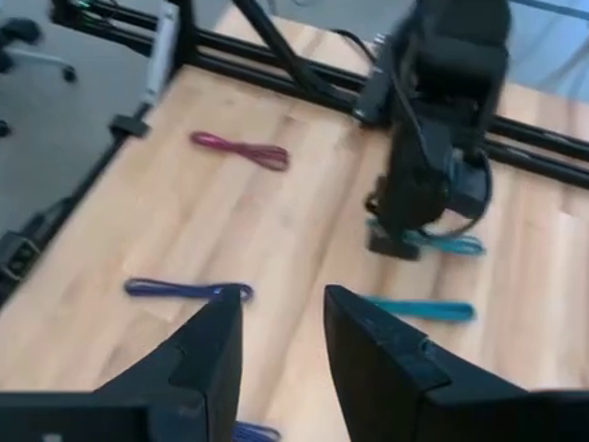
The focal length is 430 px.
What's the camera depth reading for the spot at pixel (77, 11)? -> 73.5 centimetres
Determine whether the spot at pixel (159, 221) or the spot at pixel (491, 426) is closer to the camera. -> the spot at pixel (491, 426)
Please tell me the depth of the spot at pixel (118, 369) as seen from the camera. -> 46.5 centimetres
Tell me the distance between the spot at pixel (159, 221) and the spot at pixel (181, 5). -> 33.2 centimetres
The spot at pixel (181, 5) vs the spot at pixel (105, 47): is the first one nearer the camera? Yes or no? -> yes
